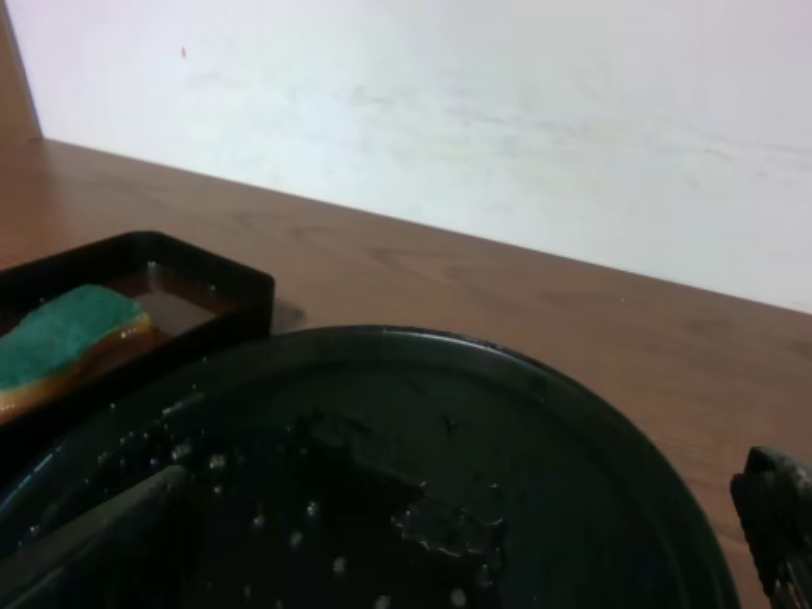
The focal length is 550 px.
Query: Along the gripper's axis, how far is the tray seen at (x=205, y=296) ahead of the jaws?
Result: Roughly 14.3 inches
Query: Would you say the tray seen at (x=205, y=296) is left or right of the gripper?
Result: Left
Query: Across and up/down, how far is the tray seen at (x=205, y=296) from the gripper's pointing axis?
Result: Left by 8.6 inches; down by 4.8 inches
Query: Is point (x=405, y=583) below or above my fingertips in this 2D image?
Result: Below
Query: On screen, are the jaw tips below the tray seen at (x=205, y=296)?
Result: Yes
